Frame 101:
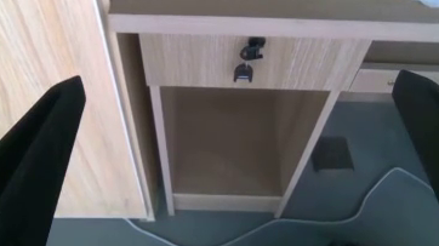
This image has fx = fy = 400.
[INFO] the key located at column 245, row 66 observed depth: 19.6 inches
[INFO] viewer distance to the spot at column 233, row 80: 21.5 inches
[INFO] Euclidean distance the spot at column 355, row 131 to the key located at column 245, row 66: 31.3 inches
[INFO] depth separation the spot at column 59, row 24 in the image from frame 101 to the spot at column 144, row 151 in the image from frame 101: 11.2 inches
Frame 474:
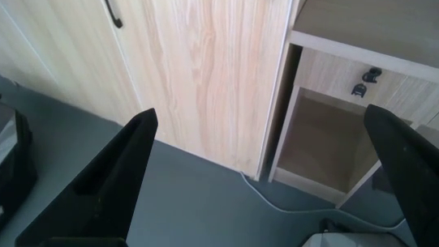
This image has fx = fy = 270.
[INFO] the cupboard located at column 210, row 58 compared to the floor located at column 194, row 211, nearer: The cupboard
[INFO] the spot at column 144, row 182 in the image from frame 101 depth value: 30.4 inches
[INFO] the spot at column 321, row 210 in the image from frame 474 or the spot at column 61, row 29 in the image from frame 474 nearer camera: The spot at column 61, row 29 in the image from frame 474
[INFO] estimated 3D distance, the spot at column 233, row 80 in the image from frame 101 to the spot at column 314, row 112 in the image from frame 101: 7.9 inches
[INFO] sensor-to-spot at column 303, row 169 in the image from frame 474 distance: 36.2 inches
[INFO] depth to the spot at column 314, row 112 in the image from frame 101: 27.0 inches
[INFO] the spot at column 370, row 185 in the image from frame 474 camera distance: 39.8 inches
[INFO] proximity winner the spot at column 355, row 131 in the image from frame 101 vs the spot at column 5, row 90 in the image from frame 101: The spot at column 5, row 90 in the image from frame 101
